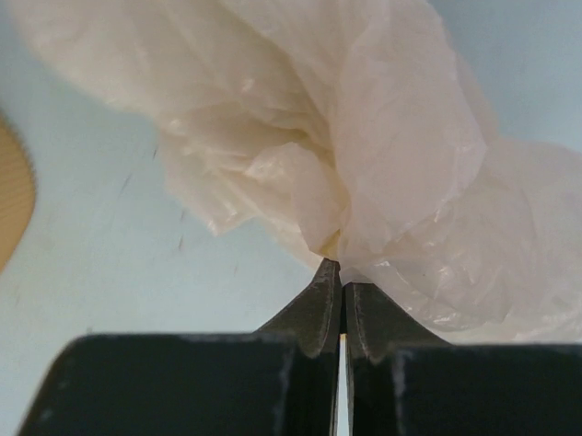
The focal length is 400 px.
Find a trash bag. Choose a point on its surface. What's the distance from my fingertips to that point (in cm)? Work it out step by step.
Where the fingertips would meet: at (343, 260), depth ≈ 14.9 cm
Trash bag: at (388, 150), depth ≈ 16.7 cm
Ahead = object depth - fingertip depth = 16.7 - 14.9 = 1.8 cm
Right of the fingertips ≈ 1.8 cm
Down from the fingertips ≈ -4.4 cm
Straight-line distance = √(ahead² + right² + down²) = √(1.8² + 1.8² + (-4.4)²) = 5.1 cm
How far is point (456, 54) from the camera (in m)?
0.21
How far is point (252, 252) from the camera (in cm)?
25.1
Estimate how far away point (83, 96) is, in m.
0.22
